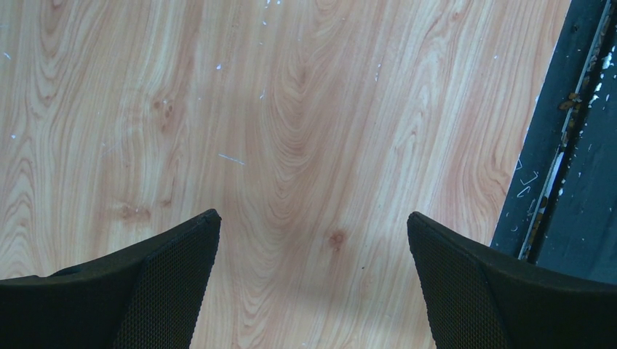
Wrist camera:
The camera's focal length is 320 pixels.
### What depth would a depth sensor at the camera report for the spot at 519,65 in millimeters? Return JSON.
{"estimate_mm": 224}

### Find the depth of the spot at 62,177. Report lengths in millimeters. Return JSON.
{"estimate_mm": 258}

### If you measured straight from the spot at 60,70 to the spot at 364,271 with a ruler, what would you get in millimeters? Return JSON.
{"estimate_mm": 292}

